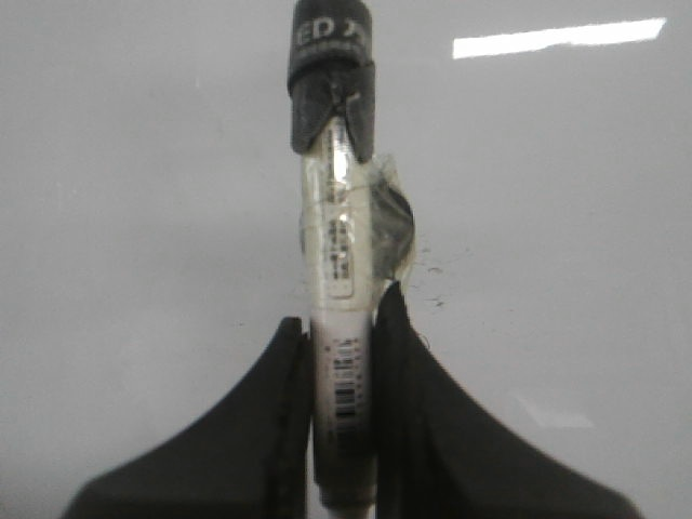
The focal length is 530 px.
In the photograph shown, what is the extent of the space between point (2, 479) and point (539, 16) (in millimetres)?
386

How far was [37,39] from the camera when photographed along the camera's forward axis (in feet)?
0.836

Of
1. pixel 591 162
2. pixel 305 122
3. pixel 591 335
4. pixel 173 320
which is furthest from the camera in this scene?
pixel 173 320

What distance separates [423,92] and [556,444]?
7.74 inches

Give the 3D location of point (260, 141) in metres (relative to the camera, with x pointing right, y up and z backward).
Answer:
(-0.042, 0.046, -0.258)

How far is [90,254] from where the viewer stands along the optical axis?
28.1 cm

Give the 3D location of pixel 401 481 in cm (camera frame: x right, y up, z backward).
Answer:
(0.8, -3.6, -7.8)

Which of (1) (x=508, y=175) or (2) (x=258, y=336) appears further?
(2) (x=258, y=336)

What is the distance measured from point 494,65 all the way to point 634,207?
0.302 ft

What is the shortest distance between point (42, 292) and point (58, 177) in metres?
0.064

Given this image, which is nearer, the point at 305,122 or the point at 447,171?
the point at 305,122

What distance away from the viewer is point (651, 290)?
0.256m

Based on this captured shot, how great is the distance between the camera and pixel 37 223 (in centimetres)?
27.8

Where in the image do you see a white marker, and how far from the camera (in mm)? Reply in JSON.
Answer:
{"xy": [332, 270], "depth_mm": 112}

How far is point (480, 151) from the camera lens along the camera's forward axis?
0.249 metres

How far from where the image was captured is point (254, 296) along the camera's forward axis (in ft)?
0.917

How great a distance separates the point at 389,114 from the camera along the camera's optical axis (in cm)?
24.9

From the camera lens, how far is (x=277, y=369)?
3.62 inches
